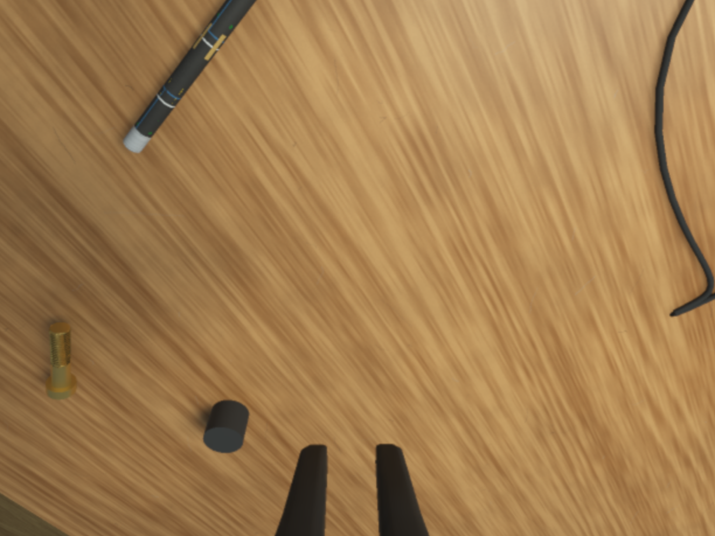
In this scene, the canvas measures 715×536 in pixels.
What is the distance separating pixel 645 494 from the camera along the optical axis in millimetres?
434

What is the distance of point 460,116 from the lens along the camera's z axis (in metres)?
0.255

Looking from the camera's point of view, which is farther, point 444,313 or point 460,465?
point 460,465

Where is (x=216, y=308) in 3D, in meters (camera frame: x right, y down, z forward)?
(-0.090, 0.026, 0.321)

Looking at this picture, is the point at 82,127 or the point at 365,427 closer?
the point at 82,127

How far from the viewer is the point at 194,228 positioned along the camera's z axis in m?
0.289

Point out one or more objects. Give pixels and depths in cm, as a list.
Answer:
- cap (226, 426): 34.6 cm
- pen (192, 64): 23.2 cm
- bolt (60, 363): 32.7 cm

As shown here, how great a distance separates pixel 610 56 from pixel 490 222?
100 mm

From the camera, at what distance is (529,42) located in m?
0.236

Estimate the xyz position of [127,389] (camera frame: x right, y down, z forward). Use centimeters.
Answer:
(-16.5, 8.8, 36.0)

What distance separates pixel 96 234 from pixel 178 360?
0.339 ft

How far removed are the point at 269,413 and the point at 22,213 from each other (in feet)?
0.685

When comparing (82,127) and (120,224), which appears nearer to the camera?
(82,127)

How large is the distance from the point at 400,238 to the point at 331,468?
0.222m

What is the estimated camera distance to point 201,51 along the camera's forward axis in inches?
9.00

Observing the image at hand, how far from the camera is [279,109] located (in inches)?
9.94

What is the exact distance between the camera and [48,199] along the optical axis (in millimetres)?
279

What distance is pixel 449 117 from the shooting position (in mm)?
255
